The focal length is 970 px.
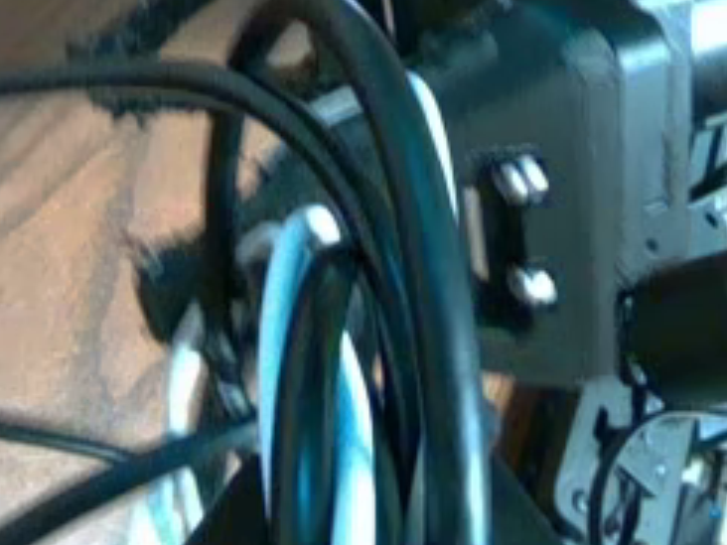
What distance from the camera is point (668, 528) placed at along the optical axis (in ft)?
1.309

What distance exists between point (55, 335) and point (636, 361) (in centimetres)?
22.9

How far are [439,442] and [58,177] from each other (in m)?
0.259

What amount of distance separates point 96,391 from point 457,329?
244mm

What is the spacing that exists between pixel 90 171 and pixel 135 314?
0.049 metres

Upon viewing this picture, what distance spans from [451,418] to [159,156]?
275 millimetres

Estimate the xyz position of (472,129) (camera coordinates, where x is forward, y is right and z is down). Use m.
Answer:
(0.139, 0.016, -0.021)

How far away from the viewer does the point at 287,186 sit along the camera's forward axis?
0.143 metres

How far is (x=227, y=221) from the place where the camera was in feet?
0.484

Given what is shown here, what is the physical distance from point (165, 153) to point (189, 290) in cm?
19.1

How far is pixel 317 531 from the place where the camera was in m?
0.075

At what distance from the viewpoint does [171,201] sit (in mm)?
331

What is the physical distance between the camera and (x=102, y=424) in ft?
0.982

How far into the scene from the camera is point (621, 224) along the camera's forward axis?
0.148 m

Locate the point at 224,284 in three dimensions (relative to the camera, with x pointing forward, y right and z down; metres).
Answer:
(0.152, -0.021, 0.002)

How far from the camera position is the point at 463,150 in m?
0.142

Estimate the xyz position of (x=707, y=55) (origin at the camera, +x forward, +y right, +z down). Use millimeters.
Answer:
(184, 67, -43)

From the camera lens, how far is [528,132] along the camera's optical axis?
138 mm
